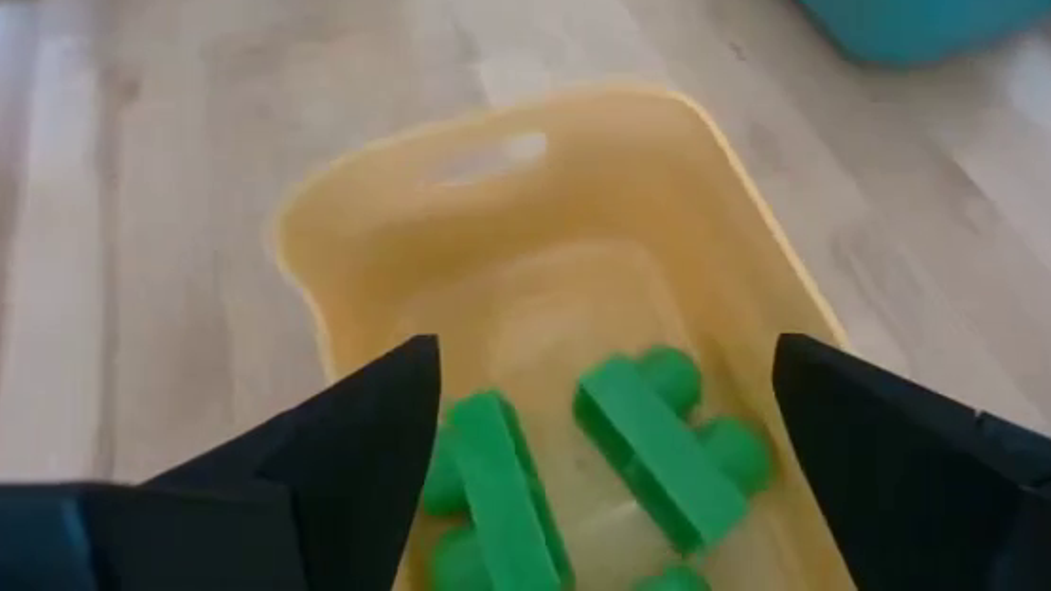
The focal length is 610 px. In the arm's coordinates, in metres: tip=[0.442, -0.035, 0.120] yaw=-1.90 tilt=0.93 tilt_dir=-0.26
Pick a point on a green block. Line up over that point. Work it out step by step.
Green block: pixel (661, 455)
Going straight down, the gripper lands at: (610, 488)
Offset right in the image ≈ 0.016 m
Offset up in the image ≈ 0.002 m
Image right, in the arm's axes = (cos(yaw), sin(yaw)) = (cos(-1.90), sin(-1.90)) = (-0.323, -0.946)
Image up, in the arm's axes = (-sin(yaw), cos(yaw)) = (0.946, -0.323)
Move = offset right * image right + offset up * image up = 0.016 * (-0.323, -0.946) + 0.002 * (0.946, -0.323) = (-0.003, -0.016) m
New position = tip + move = (0.442, -0.035) + (-0.003, -0.016) = (0.439, -0.051) m
Length of the move = sqrt((-0.003)^2 + (-0.016)^2) = 0.016 m
Lined up already (within 0.02 m)? 0.016 < 0.02, so yes
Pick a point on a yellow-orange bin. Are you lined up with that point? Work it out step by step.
Yellow-orange bin: pixel (506, 156)
Going straight down, the gripper lands at: (610, 488)
Offset right in the image ≈ -0.030 m
Offset up in the image ≈ 0.097 m
Image right, in the arm's axes = (cos(yaw), sin(yaw)) = (cos(-1.90), sin(-1.90)) = (-0.323, -0.946)
Image up, in the arm's axes = (-sin(yaw), cos(yaw)) = (0.946, -0.323)
Move = offset right * image right + offset up * image up = -0.030 * (-0.323, -0.946) + 0.097 * (0.946, -0.323) = (0.101, -0.003) m
New position = tip + move = (0.442, -0.035) + (0.101, -0.003) = (0.543, -0.038) m
Length of the move = sqrt(0.101^2 + (-0.003)^2) = 0.101 m
Lined up (within 0.02 m)? 0.101 >= 0.02, so no
